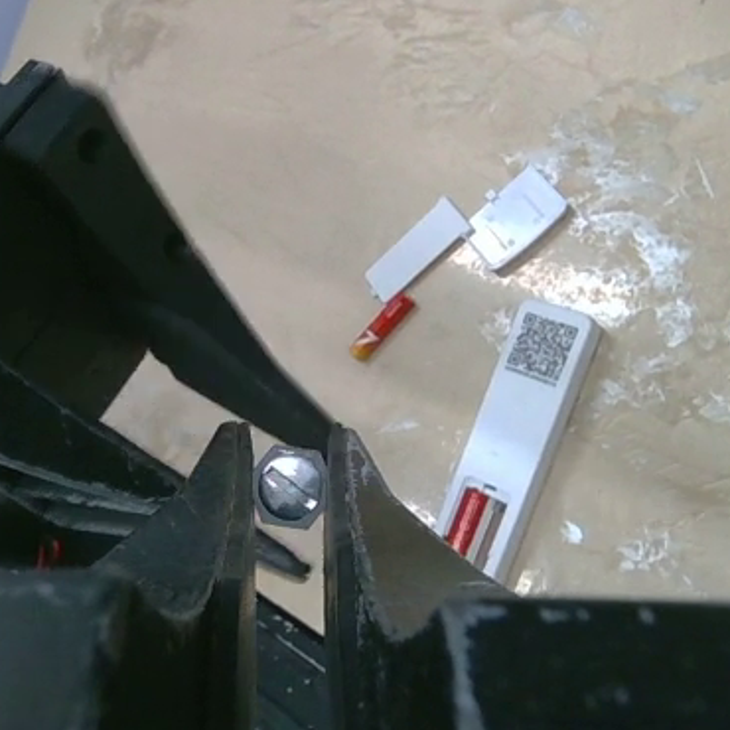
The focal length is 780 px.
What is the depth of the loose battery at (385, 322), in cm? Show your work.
True size ≈ 4.3 cm
Endpoints: (354, 356), (409, 297)
Size in pixels = sqrt((409 - 354)^2 + (356 - 297)^2) = 81 px
Depth = focal length * true size / size in pixels = 780 * 4.3 / 81 = 41.4 cm
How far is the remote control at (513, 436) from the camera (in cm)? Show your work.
True size ≈ 3.7 cm
Endpoints: (475, 422), (552, 452)
Size in pixels = sqrt((552 - 475)^2 + (452 - 422)^2) = 83 px
Depth = focal length * true size / size in pixels = 780 * 3.7 / 83 = 34.8 cm
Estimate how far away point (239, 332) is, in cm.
19.2
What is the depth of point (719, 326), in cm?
33.1
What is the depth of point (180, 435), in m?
0.488
